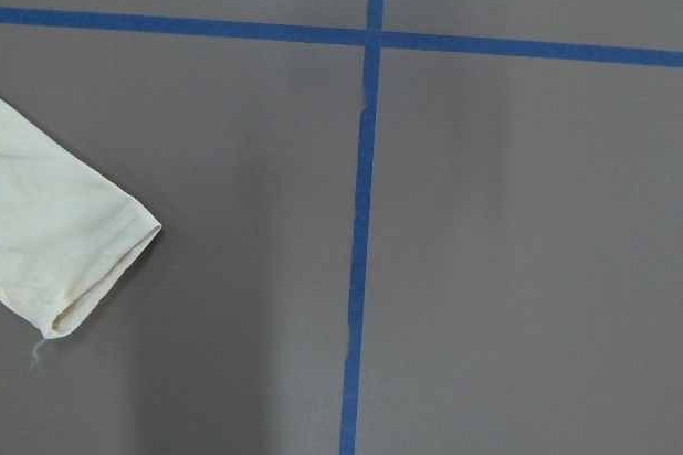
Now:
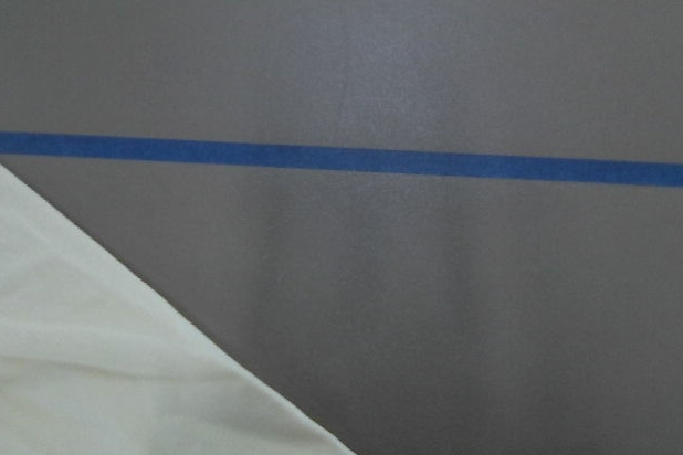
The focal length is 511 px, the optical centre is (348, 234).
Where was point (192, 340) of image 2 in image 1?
[40, 137]
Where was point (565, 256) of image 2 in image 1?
[256, 87]
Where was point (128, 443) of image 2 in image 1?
[14, 190]
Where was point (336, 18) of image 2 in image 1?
out of view
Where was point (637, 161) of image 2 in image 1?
[310, 24]
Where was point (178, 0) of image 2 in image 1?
out of view
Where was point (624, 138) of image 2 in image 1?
[305, 7]
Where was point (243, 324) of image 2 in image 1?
[70, 127]
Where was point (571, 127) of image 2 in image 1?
out of view
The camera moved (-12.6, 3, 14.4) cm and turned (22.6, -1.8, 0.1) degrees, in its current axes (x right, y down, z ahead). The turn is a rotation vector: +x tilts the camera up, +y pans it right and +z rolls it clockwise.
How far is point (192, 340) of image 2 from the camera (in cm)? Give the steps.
Same point in image 1: (40, 137)
Lens distortion: small
Corrected for the turn = (40, 137) rotated by (-22.6, 1.8, -0.1) degrees = (60, 342)
Parallax in x = 60 − 192 = -132 px
Pixels from centre = 60 − 348 = -288 px
Depth = (focal length × move right − pixels from centre × move ahead) / parallax = (511 × (-12.6) − (-288) × 14.4) / (-132) = (-6438.6 − (-4147.2)) / (-132) = -2291.4 / (-132) = 17.4 cm
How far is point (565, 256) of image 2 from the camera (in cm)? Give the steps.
Same point in image 1: (256, 87)
Lens distortion: small
Corrected for the turn = (256, 87) rotated by (-22.6, 1.8, -0.1) degrees = (275, 293)
Parallax in x = 275 − 565 = -290 px
Pixels from centre = 275 − 348 = -73 px
Depth = (focal length × move right − pixels from centre × move ahead) / parallax = (511 × (-12.6) − (-73) × 14.4) / (-290) = (-6438.6 − (-1051.2)) / (-290) = -5387.4 / (-290) = 18.6 cm
